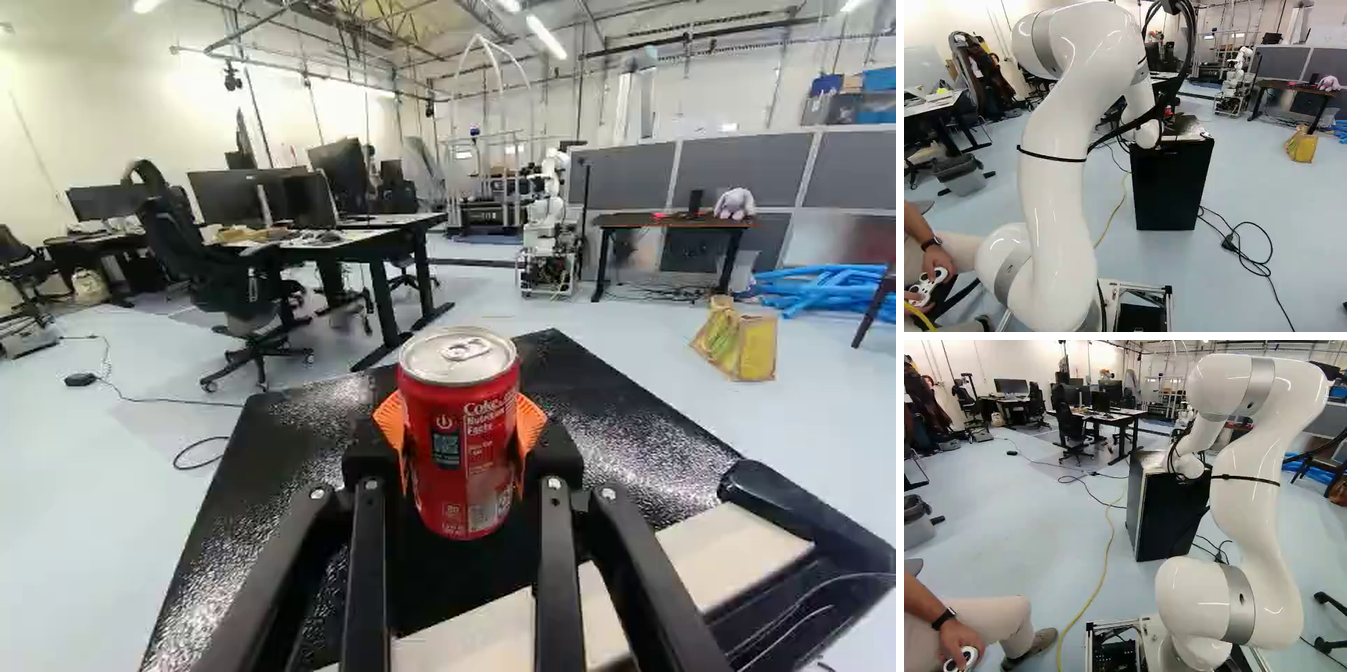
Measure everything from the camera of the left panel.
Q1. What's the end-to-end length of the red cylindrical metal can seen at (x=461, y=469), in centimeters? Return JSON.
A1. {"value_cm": 11.4}

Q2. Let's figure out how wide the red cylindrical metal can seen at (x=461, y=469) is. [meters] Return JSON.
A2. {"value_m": 0.050}

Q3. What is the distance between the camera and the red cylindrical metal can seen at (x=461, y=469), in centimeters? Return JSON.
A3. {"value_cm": 16.0}

